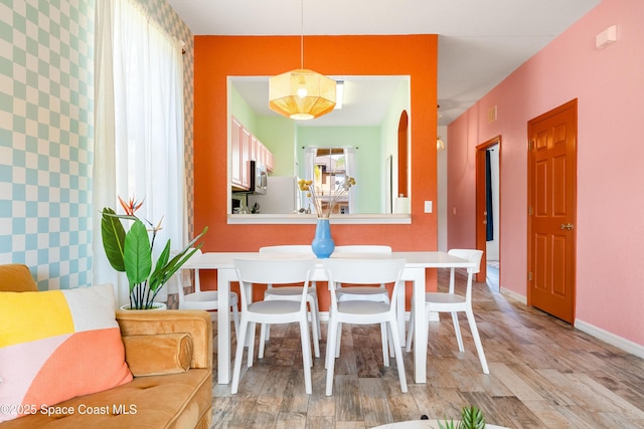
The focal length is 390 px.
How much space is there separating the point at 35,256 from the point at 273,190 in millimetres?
4429

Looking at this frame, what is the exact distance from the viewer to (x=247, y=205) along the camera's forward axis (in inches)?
234

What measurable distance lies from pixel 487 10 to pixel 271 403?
138 inches

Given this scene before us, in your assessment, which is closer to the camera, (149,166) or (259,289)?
(149,166)

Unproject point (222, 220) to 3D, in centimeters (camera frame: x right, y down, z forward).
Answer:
(-98, 6, 387)

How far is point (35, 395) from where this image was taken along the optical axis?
1.19 meters

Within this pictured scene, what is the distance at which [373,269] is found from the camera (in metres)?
2.18

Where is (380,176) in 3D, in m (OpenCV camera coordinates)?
(1.25, -0.81, 8.34)

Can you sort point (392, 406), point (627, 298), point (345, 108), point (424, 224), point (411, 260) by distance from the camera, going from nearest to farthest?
point (392, 406) < point (411, 260) < point (627, 298) < point (424, 224) < point (345, 108)

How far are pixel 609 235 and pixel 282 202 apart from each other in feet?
13.9

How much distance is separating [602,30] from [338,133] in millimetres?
5501

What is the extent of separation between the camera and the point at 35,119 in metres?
1.83

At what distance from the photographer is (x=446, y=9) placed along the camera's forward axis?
3.36 meters

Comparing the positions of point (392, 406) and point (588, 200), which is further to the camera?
point (588, 200)

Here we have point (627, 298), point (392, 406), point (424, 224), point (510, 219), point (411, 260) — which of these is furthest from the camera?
point (510, 219)

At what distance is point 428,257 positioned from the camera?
8.70 feet

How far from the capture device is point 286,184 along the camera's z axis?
20.3 ft

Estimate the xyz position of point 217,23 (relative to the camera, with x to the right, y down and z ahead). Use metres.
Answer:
(-0.96, -1.76, 3.62)

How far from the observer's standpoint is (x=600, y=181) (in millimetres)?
3252

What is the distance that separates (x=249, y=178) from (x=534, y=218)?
346 centimetres

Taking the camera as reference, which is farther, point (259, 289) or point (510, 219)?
point (510, 219)

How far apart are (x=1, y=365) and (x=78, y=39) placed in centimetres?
175

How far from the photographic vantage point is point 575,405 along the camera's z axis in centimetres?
208
